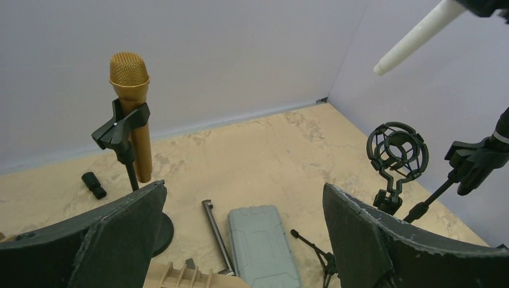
Query: which way from the jaws is the stand located at (110,136) in the image, right or left?
Result: left
Query: Is the stand located at (110,136) down or up from the gold microphone located at (129,79) as it appears in the image?
Result: down
Query: The gold microphone located at (129,79) to the right of the gripper?
Result: no
